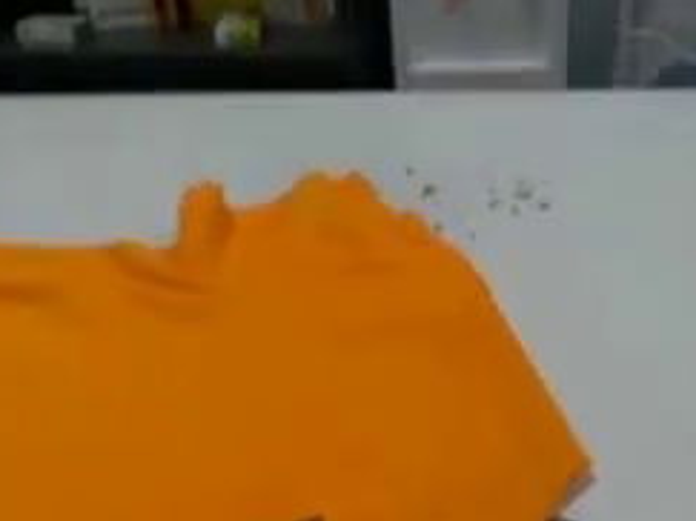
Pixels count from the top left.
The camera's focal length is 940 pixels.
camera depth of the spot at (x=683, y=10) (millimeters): 1858
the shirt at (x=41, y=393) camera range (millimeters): 457
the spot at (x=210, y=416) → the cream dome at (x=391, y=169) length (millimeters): no cream dome visible
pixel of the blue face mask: not in the image
